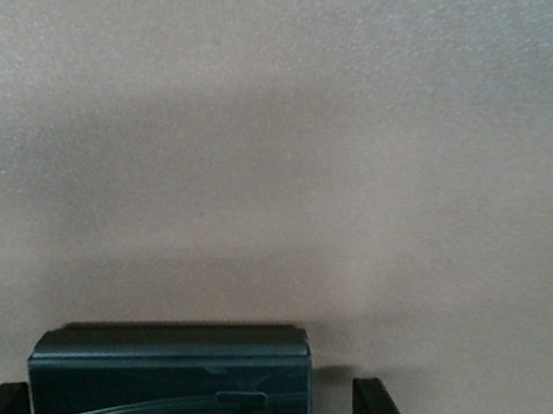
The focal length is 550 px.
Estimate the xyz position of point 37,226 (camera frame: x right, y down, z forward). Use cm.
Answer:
(-6.5, 0.5, 14.3)

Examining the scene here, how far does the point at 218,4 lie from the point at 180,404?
0.097 metres

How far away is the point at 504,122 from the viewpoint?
0.459ft

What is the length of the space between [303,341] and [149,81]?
0.248 ft

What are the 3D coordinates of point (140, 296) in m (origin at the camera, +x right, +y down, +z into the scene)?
(-0.037, 0.024, 0.148)

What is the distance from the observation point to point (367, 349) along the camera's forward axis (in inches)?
6.06

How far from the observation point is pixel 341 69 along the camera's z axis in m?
0.136

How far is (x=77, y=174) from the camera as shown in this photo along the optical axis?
0.459ft

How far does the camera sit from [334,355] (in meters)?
0.154

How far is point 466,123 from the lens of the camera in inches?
5.49

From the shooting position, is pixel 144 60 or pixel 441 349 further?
pixel 441 349

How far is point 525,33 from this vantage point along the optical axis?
135mm

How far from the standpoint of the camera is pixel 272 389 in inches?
5.13

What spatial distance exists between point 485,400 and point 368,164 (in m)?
0.075

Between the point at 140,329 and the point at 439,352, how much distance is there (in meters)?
0.081

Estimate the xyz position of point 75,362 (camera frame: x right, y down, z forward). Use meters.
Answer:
(-0.048, 0.037, 0.129)

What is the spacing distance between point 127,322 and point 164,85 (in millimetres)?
65

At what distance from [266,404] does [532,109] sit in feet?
0.317

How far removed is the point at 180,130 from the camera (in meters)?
0.138
